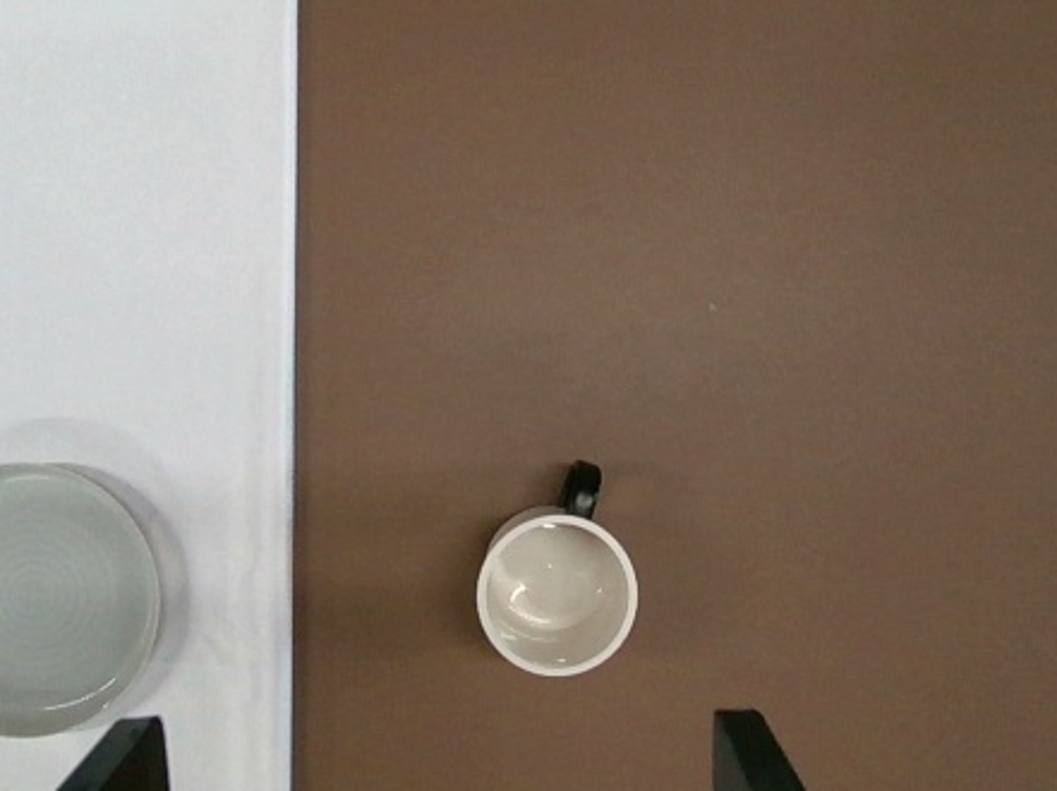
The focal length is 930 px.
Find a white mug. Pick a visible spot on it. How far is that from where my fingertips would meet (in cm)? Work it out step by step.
Where the fingertips would meet: pixel (441, 729), depth ~ 16.4 cm
White mug: pixel (557, 593), depth ~ 63.3 cm
Forward = object depth - fingertip depth = 63.3 - 16.4 = 46.9 cm
Right of the fingertips ~ 4.8 cm
Down from the fingertips ~ 7.7 cm
Straight-line distance = sqrt(forward**2 + right**2 + down**2) = sqrt(46.9**2 + 4.8**2 + 7.7**2) = 47.8 cm
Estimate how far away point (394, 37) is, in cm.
63.8
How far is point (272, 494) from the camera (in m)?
0.64
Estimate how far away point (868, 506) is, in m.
0.63
